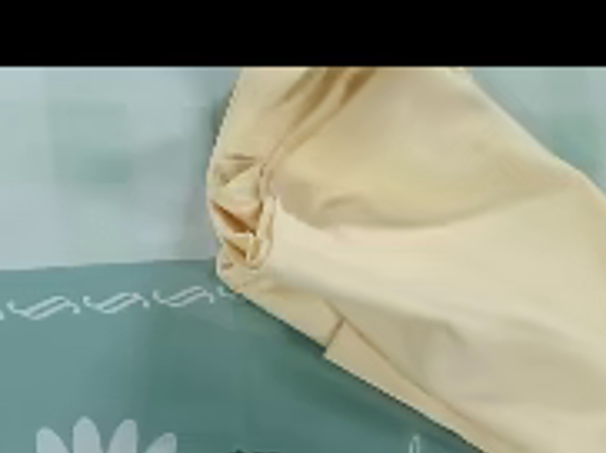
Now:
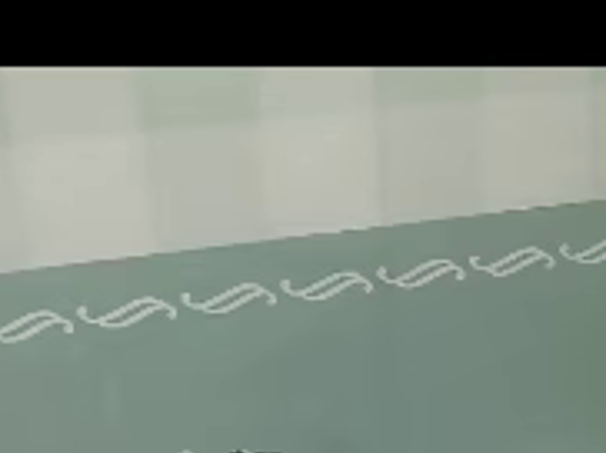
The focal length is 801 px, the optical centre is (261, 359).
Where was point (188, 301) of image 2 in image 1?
[88, 302]
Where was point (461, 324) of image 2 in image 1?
[279, 329]
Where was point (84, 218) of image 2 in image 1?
[15, 238]
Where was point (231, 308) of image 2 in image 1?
[119, 308]
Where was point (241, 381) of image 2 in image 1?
[127, 363]
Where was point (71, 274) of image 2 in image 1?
[3, 277]
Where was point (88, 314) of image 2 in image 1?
[15, 306]
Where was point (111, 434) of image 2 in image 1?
[29, 400]
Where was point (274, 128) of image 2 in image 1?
[147, 188]
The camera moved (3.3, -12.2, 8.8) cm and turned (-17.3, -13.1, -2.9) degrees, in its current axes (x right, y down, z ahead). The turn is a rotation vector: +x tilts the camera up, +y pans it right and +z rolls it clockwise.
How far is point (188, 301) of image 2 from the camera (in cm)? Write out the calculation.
Same point in image 1: (88, 302)
Lens distortion: small
Corrected for the turn = (88, 302) rotated by (17.3, 13.1, 2.9) degrees = (279, 44)
Disparity in y = 44 - 301 = -257 px
Pixels from centre = 44 - 359 = -315 px
Depth = (focal length * move down - pixels from centre * move ahead) / disparity = (801 * (-12.2) - (-315) * 8.8) / (-257) = (-9772.2 - (-2772)) / (-257) = -7000.2 / (-257) = 27.2 cm
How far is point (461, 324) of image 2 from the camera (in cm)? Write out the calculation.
Same point in image 1: (279, 329)
Lens distortion: small
Corrected for the turn = (279, 329) rotated by (17.3, 13.1, 2.9) degrees = (483, 76)
Disparity in y = 76 - 324 = -248 px
Pixels from centre = 76 - 359 = -283 px
Depth = (focal length * move down - pixels from centre * move ahead) / disparity = (801 * (-12.2) - (-283) * 8.8) / (-248) = (-9772.2 - (-2490.4)) / (-248) = -7281.8 / (-248) = 29.4 cm
